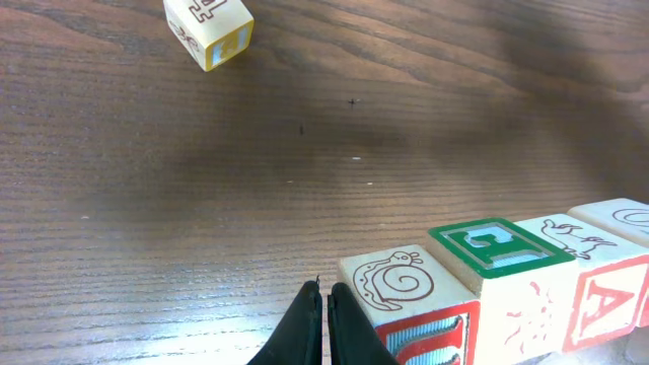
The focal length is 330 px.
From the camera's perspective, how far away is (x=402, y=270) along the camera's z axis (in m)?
0.09

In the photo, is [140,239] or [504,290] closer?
[504,290]

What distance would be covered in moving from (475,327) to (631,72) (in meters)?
0.37

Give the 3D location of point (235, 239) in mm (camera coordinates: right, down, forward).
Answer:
(-49, 30, 176)

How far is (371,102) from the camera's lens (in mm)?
212

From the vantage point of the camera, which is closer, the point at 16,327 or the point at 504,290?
the point at 504,290

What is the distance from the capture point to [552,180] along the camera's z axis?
26.0cm

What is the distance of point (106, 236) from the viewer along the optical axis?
0.513 feet

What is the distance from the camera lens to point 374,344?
0.06 meters

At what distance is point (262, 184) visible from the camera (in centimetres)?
18.3

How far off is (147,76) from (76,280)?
0.10 m

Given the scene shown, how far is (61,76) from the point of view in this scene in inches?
6.15

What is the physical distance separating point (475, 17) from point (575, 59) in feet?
0.36

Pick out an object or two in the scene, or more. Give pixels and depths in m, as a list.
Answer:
- snail-topped block (399, 281): 0.086 m

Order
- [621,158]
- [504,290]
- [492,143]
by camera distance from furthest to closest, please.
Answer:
[621,158] > [492,143] > [504,290]

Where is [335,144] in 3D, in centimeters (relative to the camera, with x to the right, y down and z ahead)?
(0.5, -2.4, 20.0)

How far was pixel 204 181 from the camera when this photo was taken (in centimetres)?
17.3

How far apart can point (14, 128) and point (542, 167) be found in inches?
13.01
